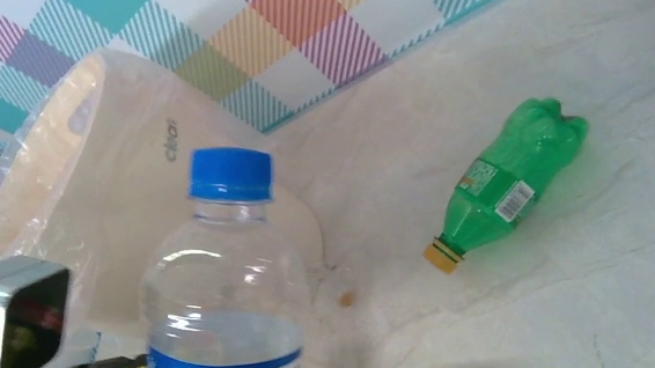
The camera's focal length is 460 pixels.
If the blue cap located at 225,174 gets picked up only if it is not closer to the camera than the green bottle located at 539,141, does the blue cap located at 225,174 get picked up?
No.
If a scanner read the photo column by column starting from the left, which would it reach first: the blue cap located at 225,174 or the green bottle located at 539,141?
The blue cap.
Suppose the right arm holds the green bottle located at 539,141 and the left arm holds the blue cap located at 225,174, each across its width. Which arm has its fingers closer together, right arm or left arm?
Left arm.
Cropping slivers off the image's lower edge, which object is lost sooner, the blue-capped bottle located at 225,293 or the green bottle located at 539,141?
The blue-capped bottle.
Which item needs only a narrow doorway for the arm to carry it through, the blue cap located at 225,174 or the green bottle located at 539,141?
The blue cap.
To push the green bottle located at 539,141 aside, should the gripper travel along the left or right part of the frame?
Right.
